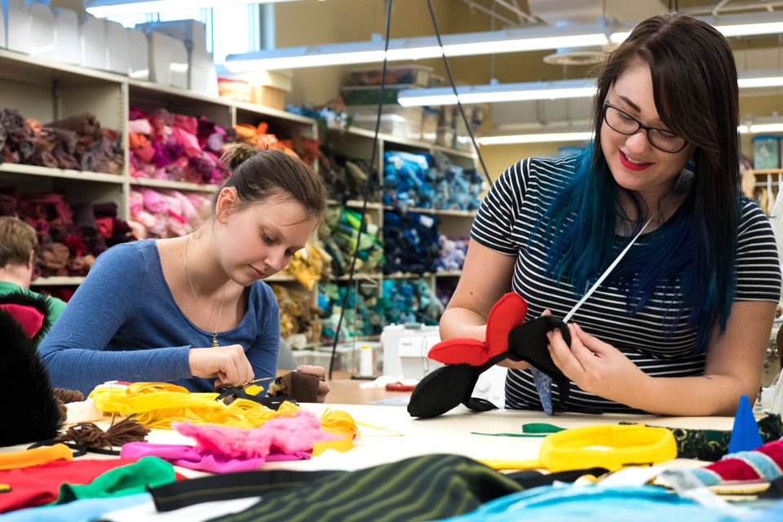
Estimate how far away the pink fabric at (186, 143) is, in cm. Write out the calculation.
Opposite edges: (172, 127), (194, 156)
Physical size ≈ 22.4 cm
Size in pixels = √((194 - 172)² + (156 - 127)²) = 36 px
Focal length ≈ 800 px
Depth = focal length × physical size / size in pixels = 800 × 22.4 / 36 = 497.8 cm
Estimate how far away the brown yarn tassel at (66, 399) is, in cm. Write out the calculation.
Opposite edges: (65, 389), (65, 421)
Physical size ≈ 5.2 cm
Size in pixels = 421 - 389 = 32 px
Depth = focal length × physical size / size in pixels = 800 × 5.2 / 32 = 130.0 cm
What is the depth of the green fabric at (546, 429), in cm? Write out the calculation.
Opposite edges: (521, 428), (565, 429)
Physical size ≈ 6.3 cm
Size in pixels = √((565 - 521)² + (429 - 428)²) = 44 px
Depth = focal length × physical size / size in pixels = 800 × 6.3 / 44 = 114.5 cm
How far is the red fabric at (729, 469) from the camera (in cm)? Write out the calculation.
Opposite edges: (704, 468), (752, 467)
Physical size ≈ 4.4 cm
Size in pixels = √((752 - 704)² + (468 - 467)²) = 48 px
Depth = focal length × physical size / size in pixels = 800 × 4.4 / 48 = 73.3 cm
